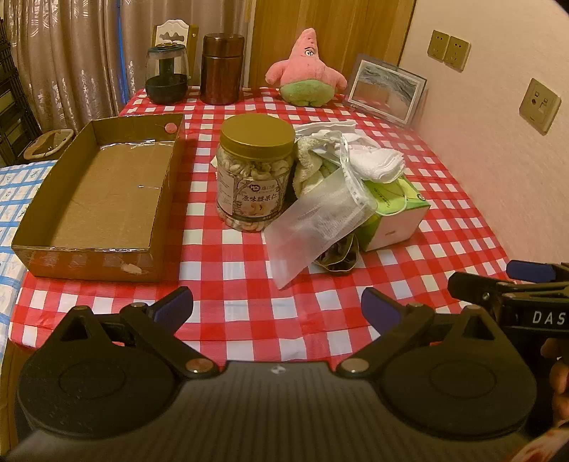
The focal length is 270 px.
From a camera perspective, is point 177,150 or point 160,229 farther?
point 177,150

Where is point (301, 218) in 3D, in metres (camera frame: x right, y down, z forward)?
(0.028, -0.008, 0.311)

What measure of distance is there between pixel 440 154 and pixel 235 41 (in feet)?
2.064

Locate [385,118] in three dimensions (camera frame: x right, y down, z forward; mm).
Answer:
(323, -322, 707)

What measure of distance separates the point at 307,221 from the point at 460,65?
629 mm

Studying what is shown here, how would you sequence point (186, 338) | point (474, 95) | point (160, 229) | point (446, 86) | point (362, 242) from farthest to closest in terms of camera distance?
point (446, 86) > point (474, 95) > point (362, 242) > point (160, 229) > point (186, 338)

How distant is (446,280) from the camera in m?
0.347

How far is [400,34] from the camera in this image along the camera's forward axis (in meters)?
0.658

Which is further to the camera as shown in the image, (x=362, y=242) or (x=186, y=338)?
(x=362, y=242)

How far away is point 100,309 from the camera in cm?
25.7

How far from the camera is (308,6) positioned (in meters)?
0.593

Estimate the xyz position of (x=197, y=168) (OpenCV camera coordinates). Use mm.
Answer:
(-147, -103, 463)

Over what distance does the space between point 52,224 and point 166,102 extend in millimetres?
470

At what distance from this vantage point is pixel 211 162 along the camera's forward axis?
47.9cm

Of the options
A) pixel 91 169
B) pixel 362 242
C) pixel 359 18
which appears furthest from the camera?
pixel 359 18

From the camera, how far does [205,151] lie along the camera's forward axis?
0.503 meters

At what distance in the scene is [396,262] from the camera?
0.365 m

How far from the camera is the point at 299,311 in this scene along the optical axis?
0.982ft

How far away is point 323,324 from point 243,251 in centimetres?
14.2

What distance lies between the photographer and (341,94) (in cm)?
81.4

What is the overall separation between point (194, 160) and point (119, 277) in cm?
27.7

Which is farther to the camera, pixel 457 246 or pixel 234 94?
pixel 234 94

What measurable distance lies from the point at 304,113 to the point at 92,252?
0.609 m
